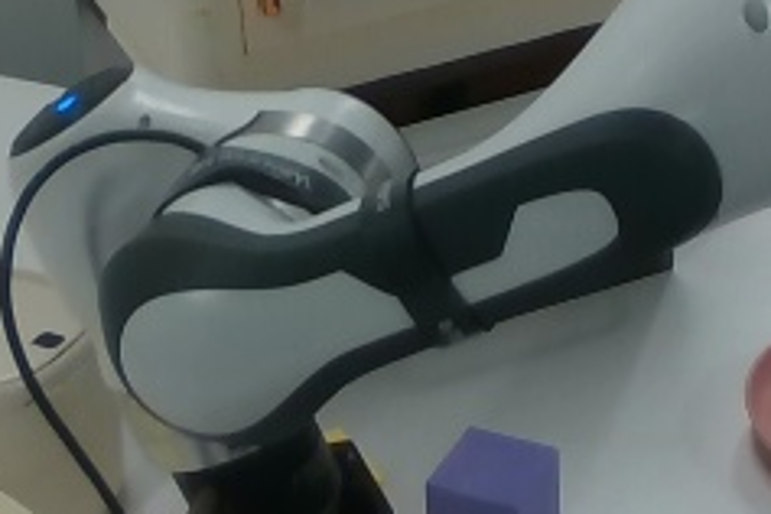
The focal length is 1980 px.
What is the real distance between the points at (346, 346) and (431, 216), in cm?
6.6
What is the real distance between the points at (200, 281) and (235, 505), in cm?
20.6
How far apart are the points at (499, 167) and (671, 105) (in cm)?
6.4
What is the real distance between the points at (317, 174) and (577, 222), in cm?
14.1
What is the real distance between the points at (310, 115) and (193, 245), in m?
0.108
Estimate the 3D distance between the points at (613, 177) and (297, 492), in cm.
29.8
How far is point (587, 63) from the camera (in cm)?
71.4
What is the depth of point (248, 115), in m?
0.844
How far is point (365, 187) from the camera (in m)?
0.823
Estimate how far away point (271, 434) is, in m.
0.788
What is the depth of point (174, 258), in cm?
76.1
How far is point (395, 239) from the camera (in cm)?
72.4
